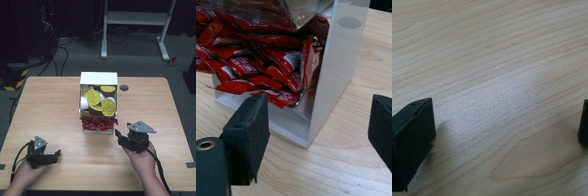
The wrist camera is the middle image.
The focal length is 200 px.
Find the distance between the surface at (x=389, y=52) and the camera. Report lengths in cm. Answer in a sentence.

In this image, the depth of the surface at (x=389, y=52) is roughly 31.8 cm.

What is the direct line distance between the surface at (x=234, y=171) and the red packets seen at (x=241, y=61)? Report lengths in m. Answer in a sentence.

Measured point to point, the surface at (x=234, y=171) and the red packets seen at (x=241, y=61) are 0.096 m apart.

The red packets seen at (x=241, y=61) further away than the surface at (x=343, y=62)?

Nope.

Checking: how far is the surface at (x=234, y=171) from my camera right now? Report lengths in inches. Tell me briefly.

The depth of the surface at (x=234, y=171) is 3.0 in.

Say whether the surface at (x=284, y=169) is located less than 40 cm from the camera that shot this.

Yep.

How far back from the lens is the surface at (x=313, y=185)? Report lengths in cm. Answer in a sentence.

Relative to the camera, the surface at (x=313, y=185) sits at a depth of 18.3 cm.

